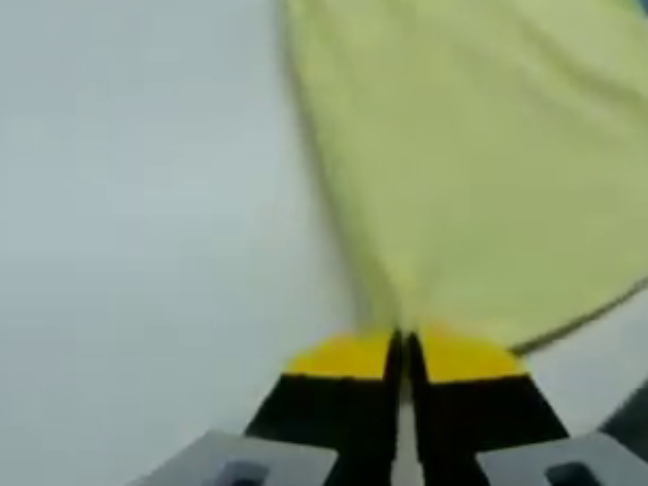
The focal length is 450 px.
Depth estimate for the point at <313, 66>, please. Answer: The estimated depth of the point at <313, 66> from the camera is 16.9 cm.
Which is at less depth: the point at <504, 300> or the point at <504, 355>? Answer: In the comparison between the point at <504, 300> and the point at <504, 355>, the closer to the camera is the point at <504, 355>.
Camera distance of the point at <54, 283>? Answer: Looking through the camera, the point at <54, 283> is about 12.0 cm away.
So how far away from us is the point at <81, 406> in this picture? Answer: Seen from the camera, the point at <81, 406> lies at a depth of 11.4 cm.
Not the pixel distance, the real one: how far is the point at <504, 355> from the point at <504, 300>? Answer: distance from the point at <504, 355> to the point at <504, 300> is roughly 7.4 cm
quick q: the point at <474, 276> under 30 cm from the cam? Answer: yes
